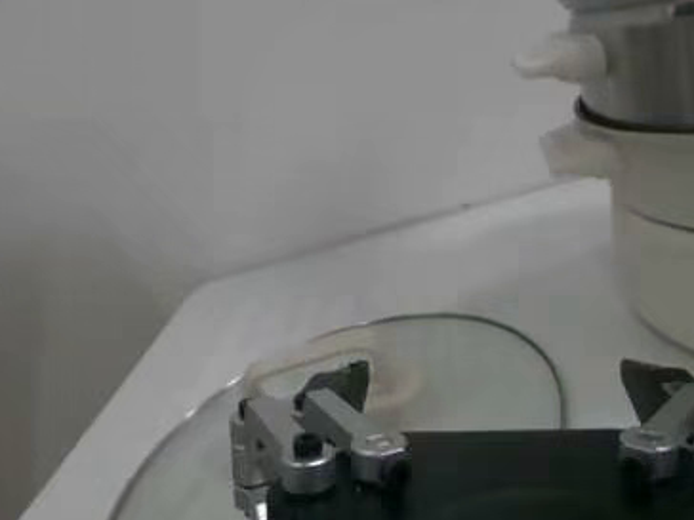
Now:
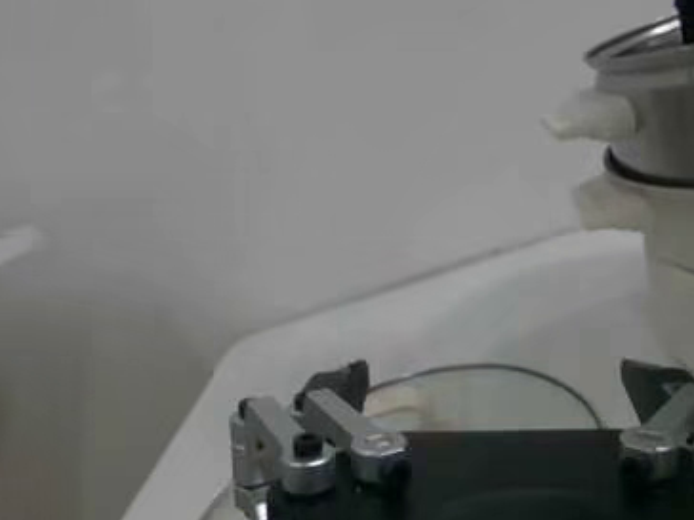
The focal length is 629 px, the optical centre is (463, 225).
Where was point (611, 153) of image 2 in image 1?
[581, 101]
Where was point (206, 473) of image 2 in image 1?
[148, 416]
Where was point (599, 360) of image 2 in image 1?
[560, 314]
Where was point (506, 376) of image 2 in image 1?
[466, 326]
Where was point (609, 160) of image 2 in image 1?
[579, 108]
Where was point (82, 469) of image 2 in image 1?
[34, 411]
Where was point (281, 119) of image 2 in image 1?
[248, 58]
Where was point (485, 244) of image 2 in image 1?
[454, 199]
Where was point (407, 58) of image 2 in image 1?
[381, 1]
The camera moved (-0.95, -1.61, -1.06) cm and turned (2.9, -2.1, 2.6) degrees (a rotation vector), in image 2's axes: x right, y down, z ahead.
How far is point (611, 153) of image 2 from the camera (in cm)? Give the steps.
Same point in image 1: (581, 101)
Lens distortion: small
With the camera's turn undone = (581, 101) rotated by (-2.9, 2.1, -2.6) degrees = (599, 127)
Shift in y = 127 − 153 = -26 px
Pixels from centre = 127 − 225 = -98 px
Depth = (focal length × move down − pixels from centre × move ahead) / shift = (629 × (-1.61) − (-98) × (-1.06)) / (-26) = (-1012.69 − 103.88) / (-26) = -1116.57 / (-26) = 42.9 cm
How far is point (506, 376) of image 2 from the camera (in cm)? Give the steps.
Same point in image 1: (466, 326)
Lens distortion: small
With the camera's turn undone = (466, 326) rotated by (-2.9, 2.1, -2.6) degrees = (495, 358)
Shift in y = 358 − 376 = -18 px
Pixels from centre = 358 − 225 = 133 px
Depth = (focal length × move down − pixels from centre × move ahead) / shift = (629 × (-1.61) − 133 × (-1.06)) / (-18) = (-1012.69 − (-140.98)) / (-18) = -871.71 / (-18) = 48.4 cm
